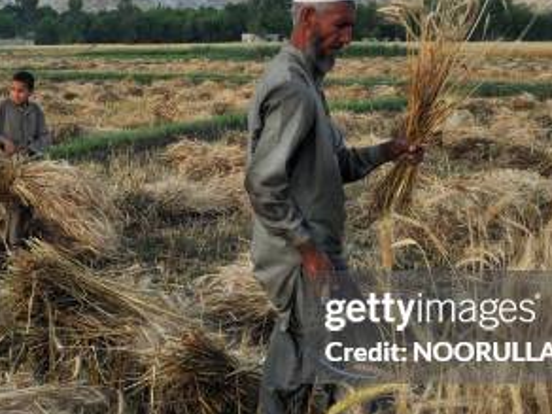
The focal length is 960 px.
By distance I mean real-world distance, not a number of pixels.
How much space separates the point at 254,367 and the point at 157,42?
244ft

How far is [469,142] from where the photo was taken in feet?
36.9

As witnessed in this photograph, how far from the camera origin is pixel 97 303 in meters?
4.01

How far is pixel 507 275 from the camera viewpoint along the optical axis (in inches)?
136

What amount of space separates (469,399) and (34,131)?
424cm

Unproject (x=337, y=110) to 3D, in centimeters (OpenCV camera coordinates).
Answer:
(102, -161, 1611)

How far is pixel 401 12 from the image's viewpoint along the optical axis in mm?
3066

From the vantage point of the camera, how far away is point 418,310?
10.6 feet

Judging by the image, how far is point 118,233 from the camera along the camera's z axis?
20.5 ft

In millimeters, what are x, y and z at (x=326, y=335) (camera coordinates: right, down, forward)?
(149, 386, 2910)

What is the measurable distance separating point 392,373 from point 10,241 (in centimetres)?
353

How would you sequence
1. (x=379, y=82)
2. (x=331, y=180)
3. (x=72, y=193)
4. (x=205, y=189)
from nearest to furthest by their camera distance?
(x=331, y=180) → (x=72, y=193) → (x=205, y=189) → (x=379, y=82)

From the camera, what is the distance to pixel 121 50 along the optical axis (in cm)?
5763

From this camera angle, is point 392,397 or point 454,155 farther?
point 454,155

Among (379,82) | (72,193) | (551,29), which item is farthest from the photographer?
(551,29)

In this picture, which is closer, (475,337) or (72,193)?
(475,337)

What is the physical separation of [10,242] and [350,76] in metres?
23.2

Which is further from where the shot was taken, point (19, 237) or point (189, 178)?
point (189, 178)

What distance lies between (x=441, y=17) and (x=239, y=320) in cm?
191

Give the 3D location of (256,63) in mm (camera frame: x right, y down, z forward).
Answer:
(-758, -5430, 36261)

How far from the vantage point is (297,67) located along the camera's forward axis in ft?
9.11

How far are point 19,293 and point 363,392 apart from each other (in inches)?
103

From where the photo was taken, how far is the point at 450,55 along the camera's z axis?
3.02m
